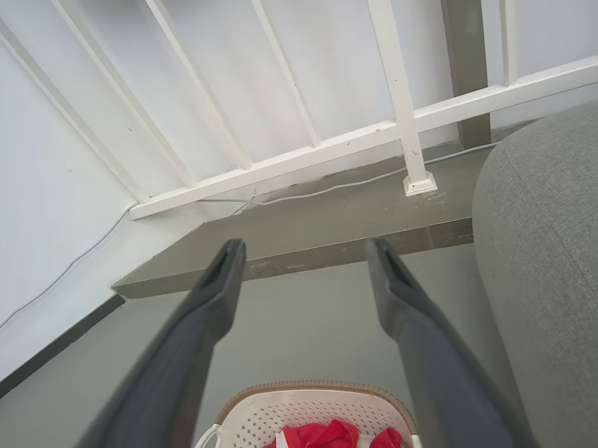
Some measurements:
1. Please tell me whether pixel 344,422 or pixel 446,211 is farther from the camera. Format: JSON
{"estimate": "pixel 446,211"}
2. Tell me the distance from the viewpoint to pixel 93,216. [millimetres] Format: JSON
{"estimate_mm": 899}
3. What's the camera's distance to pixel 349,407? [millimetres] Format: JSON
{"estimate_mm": 420}
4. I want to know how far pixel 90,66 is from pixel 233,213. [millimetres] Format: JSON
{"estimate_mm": 581}
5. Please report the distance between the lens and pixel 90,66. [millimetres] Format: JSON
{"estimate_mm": 769}
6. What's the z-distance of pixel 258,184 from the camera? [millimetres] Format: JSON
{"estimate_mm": 1053}
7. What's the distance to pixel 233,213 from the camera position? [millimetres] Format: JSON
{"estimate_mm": 1081}
